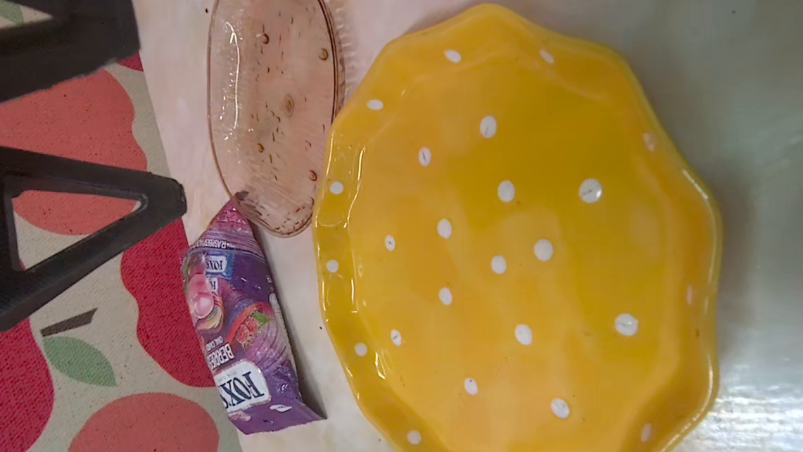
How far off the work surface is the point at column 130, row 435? 2.9 in
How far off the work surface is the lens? 6.9 in
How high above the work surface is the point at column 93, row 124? 1.5 in
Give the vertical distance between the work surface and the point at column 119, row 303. 2.1 in
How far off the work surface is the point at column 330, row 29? 0.0 in
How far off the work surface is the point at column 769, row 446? 0.0 in
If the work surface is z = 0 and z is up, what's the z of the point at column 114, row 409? 3.1 in
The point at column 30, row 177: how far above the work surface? 5.7 in
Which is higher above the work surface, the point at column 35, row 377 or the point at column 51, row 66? The point at column 51, row 66
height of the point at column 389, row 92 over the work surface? 0.7 in
